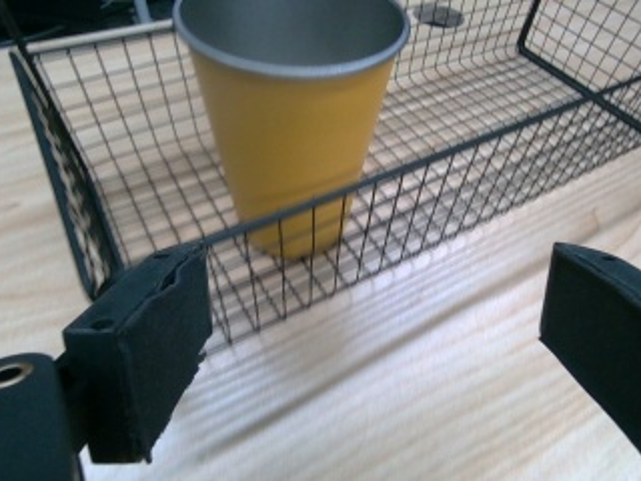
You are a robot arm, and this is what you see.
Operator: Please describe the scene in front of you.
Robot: A black wire mesh basket sits on a light wood-grain surface, with a yellow cup with a grey rim and interior standing inside it. My dark gripper fingers are visible at the left and right edges of the view.
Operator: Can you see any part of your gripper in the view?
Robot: Yes, at the edges
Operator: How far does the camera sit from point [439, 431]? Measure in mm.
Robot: Maybe 179 mm.
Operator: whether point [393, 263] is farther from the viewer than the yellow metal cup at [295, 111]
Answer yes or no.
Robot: yes
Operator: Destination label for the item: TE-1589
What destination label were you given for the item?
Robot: The destination label is TE-1589.
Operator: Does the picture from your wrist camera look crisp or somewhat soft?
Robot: Somewhat soft
